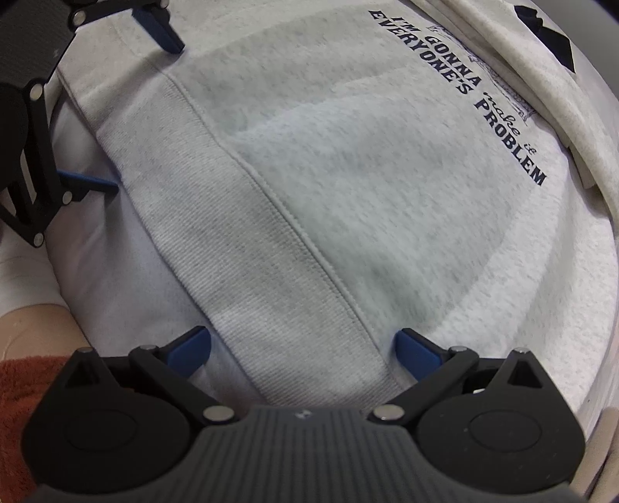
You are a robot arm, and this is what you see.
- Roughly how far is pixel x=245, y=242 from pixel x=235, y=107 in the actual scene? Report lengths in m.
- Approx. 0.083 m
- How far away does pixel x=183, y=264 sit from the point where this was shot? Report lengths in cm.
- Approx. 13.0 cm
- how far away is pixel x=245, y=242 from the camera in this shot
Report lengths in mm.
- Approx. 133 mm
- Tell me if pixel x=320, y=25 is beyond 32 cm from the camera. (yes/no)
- No
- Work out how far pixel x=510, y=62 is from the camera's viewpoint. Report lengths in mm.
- Approx. 179 mm
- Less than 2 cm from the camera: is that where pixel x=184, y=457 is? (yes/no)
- No
